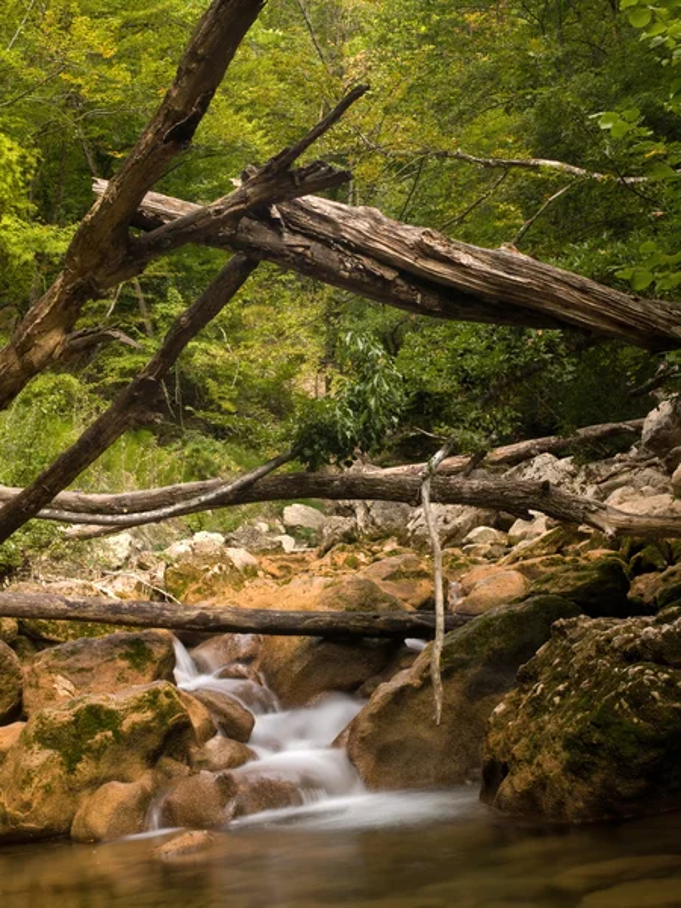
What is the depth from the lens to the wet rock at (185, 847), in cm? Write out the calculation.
Opposite edges: (155, 852), (216, 840)
True size parallel to the image plane ≈ 38.7 cm
Size in pixels = √((216 - 155)² + (852 - 840)²) = 62 px
Focal length ≈ 910 px
Depth = focal length × true size / size in pixels = 910 × 38.7 / 62 = 568.0 cm
